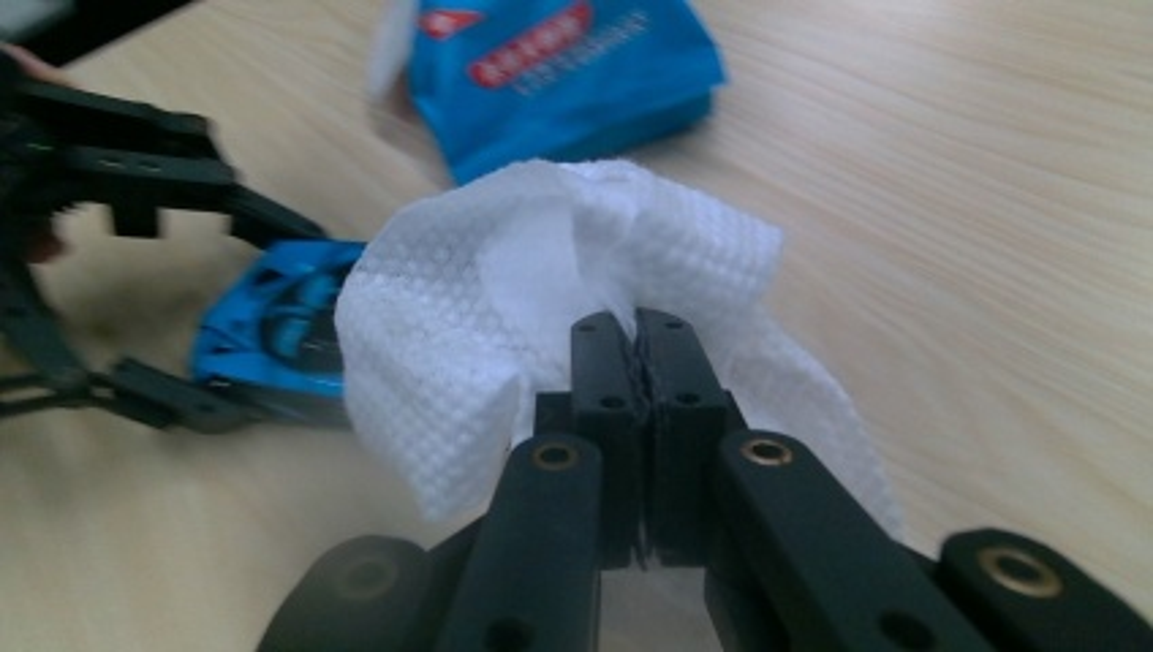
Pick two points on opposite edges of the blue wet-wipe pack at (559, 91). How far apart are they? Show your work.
True size ≈ 12.0 cm
Opposite edges: (411, 91), (711, 91)
Size in the image = 711 − 411 = 300 px
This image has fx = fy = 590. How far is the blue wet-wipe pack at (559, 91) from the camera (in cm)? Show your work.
Distance = focal length × true size / size in the image = 590 × 12.0 / 300 = 23.6 cm
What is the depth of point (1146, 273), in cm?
18.1
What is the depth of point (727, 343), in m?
0.102
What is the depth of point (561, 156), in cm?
23.3
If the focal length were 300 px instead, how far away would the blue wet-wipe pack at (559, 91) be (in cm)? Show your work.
Distance = focal length × true size / size in the image = 300 × 12.0 / 300 = 12.0 cm
